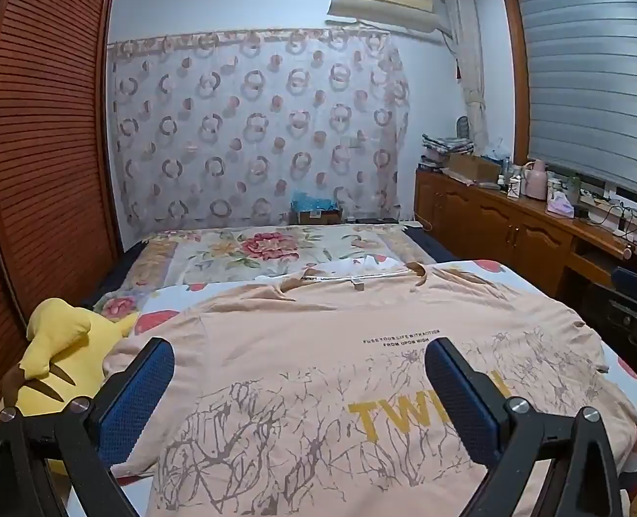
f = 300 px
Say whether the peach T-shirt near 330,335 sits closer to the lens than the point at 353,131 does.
Yes
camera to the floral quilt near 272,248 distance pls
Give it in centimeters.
129.4 cm
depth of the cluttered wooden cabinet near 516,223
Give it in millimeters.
1335 mm
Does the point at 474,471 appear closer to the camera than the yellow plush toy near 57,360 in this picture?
Yes
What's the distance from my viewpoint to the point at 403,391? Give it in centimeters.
27.1 cm
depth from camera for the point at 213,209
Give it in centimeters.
205.7 cm
